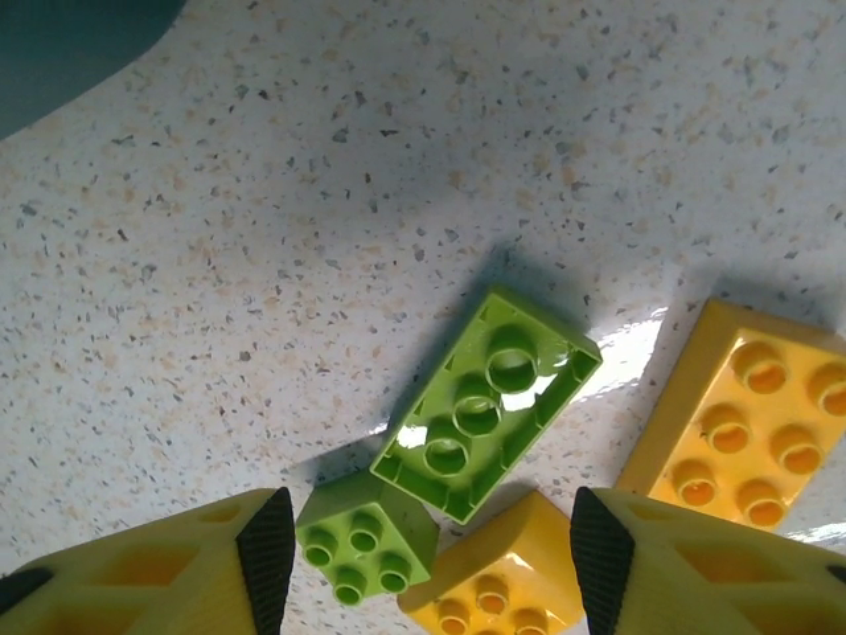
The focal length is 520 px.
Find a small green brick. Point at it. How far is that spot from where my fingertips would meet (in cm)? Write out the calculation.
Where the fingertips would meet: pixel (432, 515), depth: about 9.3 cm
Small green brick: pixel (372, 539), depth: about 14.6 cm
Ahead = object depth - fingertip depth = 14.6 - 9.3 = 5.3 cm
Right of the fingertips: about -1.6 cm
Down from the fingertips: about 2.7 cm
Distance = sqrt(ahead^2 + right^2 + down^2) = sqrt(5.3^2 + (-1.6)^2 + 2.7^2) = 6.2 cm
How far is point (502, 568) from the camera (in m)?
0.144
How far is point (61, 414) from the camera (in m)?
0.176
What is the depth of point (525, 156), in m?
0.120
